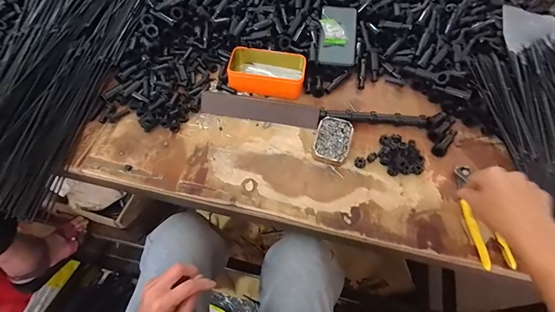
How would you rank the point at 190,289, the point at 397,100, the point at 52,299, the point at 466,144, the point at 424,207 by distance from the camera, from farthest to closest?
the point at 52,299 > the point at 397,100 > the point at 466,144 > the point at 424,207 > the point at 190,289

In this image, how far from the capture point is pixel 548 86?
56.9 centimetres

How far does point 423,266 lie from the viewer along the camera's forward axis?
1.097 meters

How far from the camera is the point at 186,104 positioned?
584 mm

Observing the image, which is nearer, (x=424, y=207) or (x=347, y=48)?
(x=424, y=207)

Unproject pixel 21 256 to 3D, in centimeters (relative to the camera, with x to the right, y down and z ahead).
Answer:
(-67.7, 26.6, 83.7)

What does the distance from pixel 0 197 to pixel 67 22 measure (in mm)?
360

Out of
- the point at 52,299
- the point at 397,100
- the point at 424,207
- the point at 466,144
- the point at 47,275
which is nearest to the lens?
the point at 424,207

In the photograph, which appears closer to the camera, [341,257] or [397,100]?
[397,100]

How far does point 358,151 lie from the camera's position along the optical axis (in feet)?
1.850

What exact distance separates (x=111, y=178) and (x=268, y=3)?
1.595ft

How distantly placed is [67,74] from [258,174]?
0.399m

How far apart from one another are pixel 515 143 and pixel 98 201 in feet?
3.580

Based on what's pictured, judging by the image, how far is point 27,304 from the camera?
38.43 inches

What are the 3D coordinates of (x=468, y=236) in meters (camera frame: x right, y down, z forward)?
(0.293, 0.124, 0.485)

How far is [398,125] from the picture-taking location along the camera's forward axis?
0.584m

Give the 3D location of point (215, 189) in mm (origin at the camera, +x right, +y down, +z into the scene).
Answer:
(-101, 54, 514)

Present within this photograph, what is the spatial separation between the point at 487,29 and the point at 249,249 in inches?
37.96

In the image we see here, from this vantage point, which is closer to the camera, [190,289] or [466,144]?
[190,289]

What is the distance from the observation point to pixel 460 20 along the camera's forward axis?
675mm

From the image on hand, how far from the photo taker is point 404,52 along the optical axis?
64.6cm

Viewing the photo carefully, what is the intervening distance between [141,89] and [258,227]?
736 mm

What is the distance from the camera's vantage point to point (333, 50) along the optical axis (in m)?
0.641
